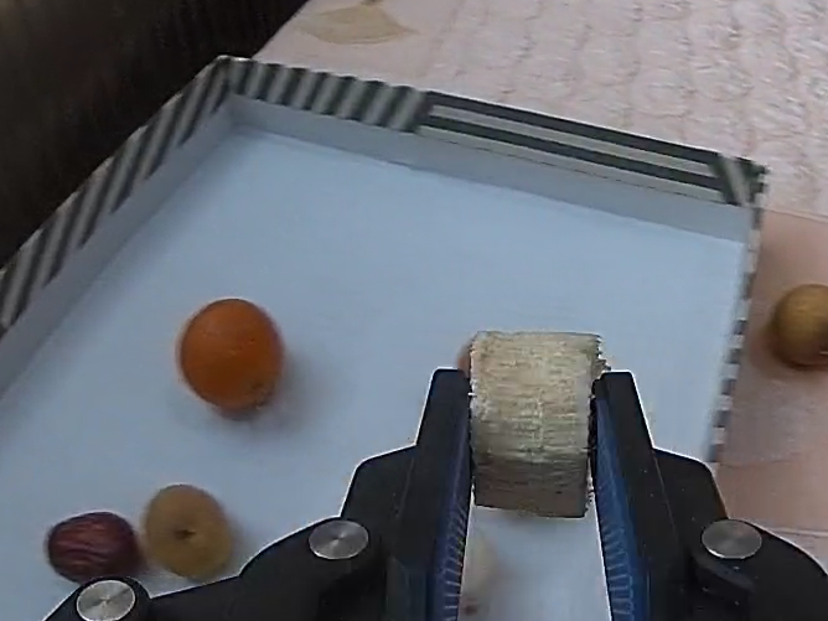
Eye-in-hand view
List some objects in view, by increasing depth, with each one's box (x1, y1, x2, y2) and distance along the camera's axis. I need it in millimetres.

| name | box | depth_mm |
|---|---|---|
| brown round fruit | [46, 511, 140, 583] | 163 |
| brown round fruit | [143, 485, 233, 580] | 165 |

